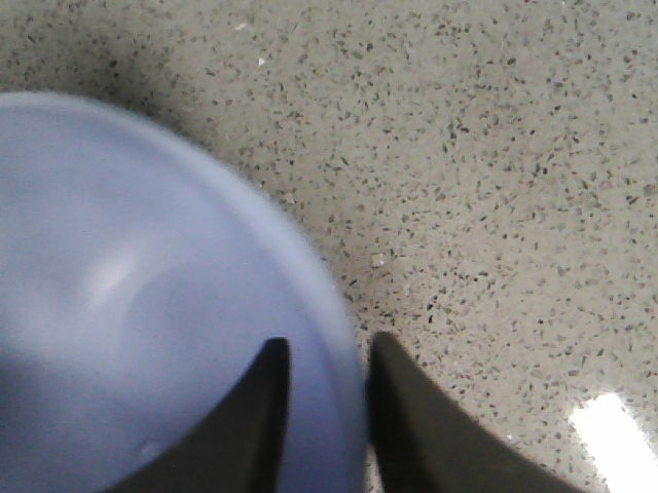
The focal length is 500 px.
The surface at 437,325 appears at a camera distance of one hundred eighty-six millimetres.
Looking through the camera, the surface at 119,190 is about one hundred sixty-one millimetres away.
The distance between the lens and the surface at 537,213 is one hundred eighty-seven millimetres.
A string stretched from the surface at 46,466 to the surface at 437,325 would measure one hundred forty-five millimetres.
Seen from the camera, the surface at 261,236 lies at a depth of one hundred thirty-seven millimetres.
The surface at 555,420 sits one hundred seventy-nine millimetres from the camera.
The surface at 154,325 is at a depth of one hundred seventy-four millimetres.
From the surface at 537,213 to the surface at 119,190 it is one hundred forty-five millimetres.
